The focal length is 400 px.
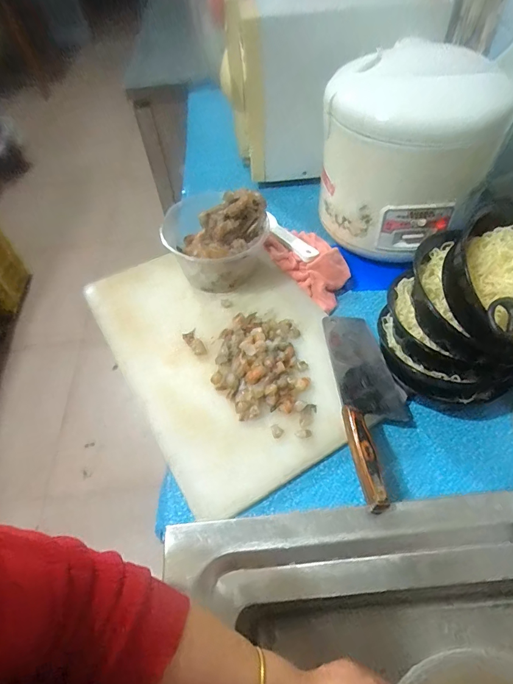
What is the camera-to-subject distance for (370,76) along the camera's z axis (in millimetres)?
558

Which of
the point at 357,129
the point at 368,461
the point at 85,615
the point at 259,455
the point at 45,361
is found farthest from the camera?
the point at 45,361

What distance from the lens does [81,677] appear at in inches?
9.15

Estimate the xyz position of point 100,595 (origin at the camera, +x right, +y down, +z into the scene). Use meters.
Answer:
(-0.099, 0.162, 0.256)

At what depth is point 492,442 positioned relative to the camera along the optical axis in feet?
1.63

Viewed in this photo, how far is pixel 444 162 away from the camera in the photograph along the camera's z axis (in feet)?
1.85

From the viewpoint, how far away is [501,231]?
1.405ft

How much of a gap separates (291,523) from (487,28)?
0.99 m

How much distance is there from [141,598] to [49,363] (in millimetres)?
1572

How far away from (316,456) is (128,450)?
95.1cm

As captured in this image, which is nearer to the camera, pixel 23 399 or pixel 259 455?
pixel 259 455

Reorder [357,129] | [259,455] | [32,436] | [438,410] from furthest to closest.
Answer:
1. [32,436]
2. [357,129]
3. [438,410]
4. [259,455]

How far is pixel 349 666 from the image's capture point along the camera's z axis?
12.62 inches

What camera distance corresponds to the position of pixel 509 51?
71.2cm

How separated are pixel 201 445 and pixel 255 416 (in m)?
0.08

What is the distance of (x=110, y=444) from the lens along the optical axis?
128.2 cm

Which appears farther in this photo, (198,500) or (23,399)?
(23,399)

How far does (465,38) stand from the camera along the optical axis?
87.8 centimetres

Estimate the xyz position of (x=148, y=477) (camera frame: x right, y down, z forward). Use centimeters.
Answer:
(-34.4, 43.2, 127.6)

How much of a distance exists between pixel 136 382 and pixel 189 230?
28.0cm

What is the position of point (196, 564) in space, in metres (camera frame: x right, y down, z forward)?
(-0.058, 0.215, 0.387)

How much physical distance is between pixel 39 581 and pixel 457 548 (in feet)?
1.17

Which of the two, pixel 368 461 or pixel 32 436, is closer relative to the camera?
pixel 368 461
